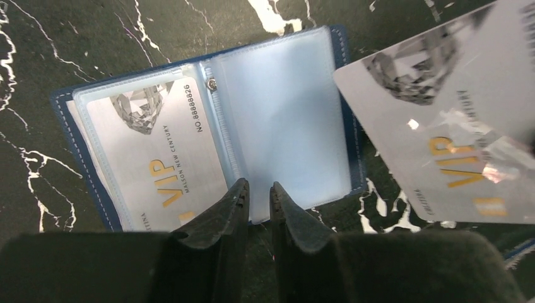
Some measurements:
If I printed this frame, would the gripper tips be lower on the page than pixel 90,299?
No.

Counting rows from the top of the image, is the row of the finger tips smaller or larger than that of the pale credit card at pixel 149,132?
The row number is larger for the finger tips.

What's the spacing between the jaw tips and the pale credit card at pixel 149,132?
Looks like 0.067 m.

